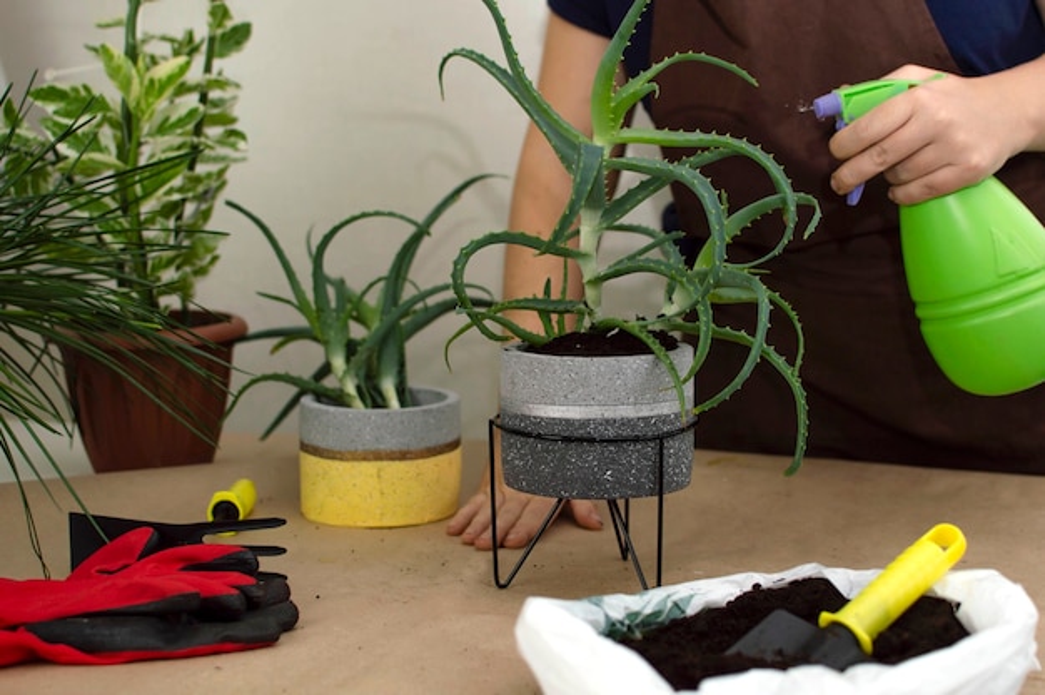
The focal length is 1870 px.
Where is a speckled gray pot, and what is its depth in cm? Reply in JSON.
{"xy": [591, 420], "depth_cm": 131.9}
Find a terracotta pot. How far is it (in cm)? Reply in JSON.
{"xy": [144, 418], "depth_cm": 176.5}
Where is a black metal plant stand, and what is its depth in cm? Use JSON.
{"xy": [613, 503], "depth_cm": 138.6}
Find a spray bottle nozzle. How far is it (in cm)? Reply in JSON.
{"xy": [857, 107], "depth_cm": 143.5}
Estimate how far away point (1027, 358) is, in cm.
144.9
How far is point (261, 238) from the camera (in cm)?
221.3
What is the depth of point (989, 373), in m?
1.470
